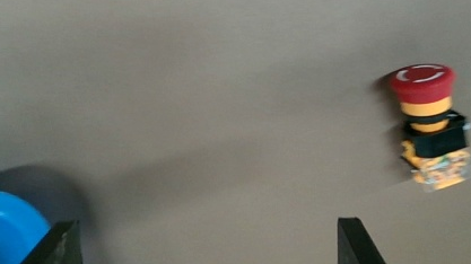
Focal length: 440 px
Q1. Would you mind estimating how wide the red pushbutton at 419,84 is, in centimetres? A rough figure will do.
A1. 4 cm

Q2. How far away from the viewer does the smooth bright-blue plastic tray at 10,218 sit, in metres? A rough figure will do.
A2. 0.25 m

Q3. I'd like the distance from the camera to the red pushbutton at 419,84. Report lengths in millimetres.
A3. 275 mm

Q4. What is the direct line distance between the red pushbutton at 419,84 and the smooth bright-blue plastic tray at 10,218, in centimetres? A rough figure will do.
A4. 26 cm

